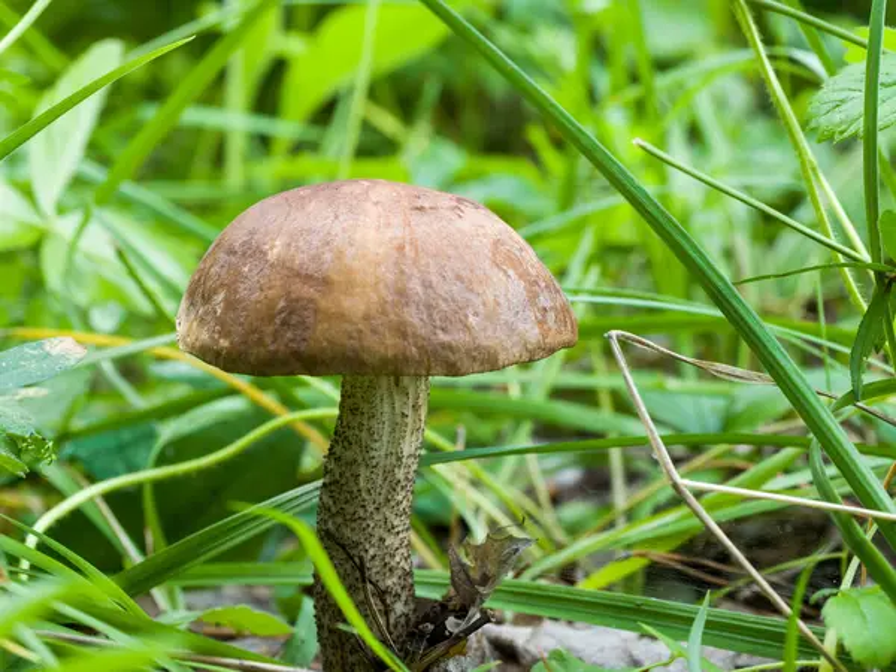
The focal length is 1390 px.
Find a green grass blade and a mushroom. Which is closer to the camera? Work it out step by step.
Green grass blade: at (630, 613), depth ~ 28.1 cm
Mushroom: at (380, 341), depth ~ 24.9 cm
Compare the depths: 24.9 < 28.1
Answer: mushroom
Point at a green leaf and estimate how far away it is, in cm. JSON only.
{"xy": [72, 127], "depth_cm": 44.3}
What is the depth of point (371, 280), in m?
0.25
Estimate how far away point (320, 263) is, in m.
0.26
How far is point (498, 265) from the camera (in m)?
0.27
